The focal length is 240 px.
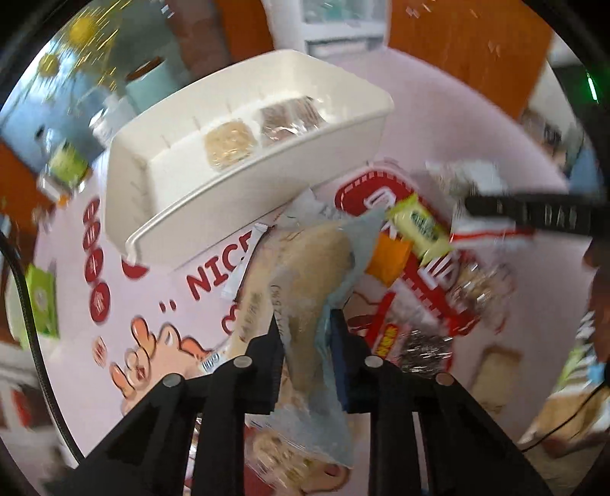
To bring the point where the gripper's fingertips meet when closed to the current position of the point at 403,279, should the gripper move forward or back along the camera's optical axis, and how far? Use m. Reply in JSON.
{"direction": "forward", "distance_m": 0.074}

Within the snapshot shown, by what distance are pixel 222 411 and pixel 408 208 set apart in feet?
0.74

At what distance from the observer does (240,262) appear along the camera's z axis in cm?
22.5

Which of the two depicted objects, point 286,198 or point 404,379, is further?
point 286,198

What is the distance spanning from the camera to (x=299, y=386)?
0.345 ft

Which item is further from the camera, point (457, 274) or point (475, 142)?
point (475, 142)

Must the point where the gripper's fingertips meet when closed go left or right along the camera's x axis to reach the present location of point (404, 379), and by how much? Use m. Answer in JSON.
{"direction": "right", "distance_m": 0.034}

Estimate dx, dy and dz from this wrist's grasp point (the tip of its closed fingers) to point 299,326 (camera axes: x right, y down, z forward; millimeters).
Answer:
(-2, -3, -23)

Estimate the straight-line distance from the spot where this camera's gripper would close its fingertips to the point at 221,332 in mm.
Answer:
108

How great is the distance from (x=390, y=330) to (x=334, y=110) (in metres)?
0.28

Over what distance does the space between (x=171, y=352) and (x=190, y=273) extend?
8.6 cm

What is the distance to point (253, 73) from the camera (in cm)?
27.8

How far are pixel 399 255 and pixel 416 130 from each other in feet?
0.72

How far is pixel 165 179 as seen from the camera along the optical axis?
0.28 m

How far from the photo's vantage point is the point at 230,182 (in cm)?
17.0

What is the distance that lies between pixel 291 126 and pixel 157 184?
0.682 ft

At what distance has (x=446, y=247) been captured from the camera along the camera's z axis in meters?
0.20

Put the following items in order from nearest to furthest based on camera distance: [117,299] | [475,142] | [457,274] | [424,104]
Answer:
1. [457,274]
2. [117,299]
3. [475,142]
4. [424,104]

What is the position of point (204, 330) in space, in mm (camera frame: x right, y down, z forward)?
(-93, 68, 202)

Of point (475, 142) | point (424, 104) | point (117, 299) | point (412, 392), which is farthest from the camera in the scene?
point (424, 104)

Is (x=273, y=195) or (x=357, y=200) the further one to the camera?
(x=357, y=200)

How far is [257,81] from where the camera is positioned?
0.29 meters

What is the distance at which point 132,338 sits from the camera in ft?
0.66

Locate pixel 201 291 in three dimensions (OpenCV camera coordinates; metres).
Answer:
(-0.102, 0.033, 0.217)

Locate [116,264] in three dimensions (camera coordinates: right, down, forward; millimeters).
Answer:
(-248, 8, 239)

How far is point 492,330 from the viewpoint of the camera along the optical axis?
0.571 ft

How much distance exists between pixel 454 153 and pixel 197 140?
38.6 cm
